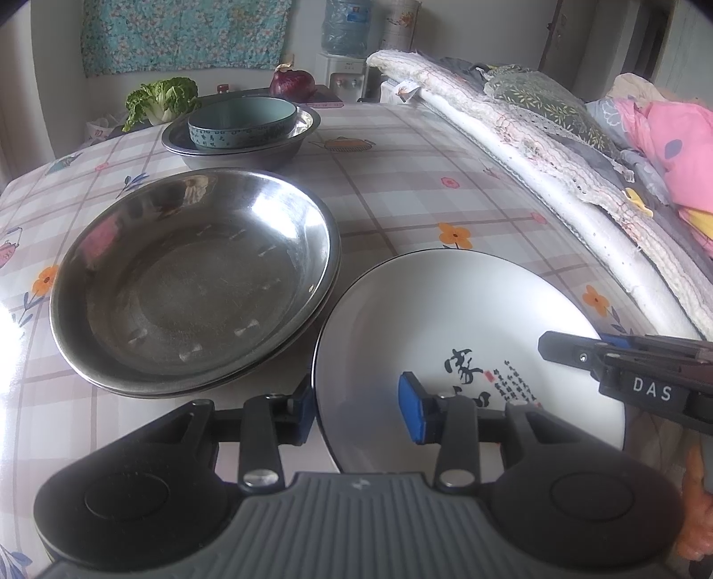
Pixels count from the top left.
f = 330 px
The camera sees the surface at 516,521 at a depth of 1.7 inches.
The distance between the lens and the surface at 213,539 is 1.6 inches.
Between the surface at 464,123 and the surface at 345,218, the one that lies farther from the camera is the surface at 464,123.
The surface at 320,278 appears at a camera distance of 6.9 inches.
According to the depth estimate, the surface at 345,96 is 66.5 inches from the camera.
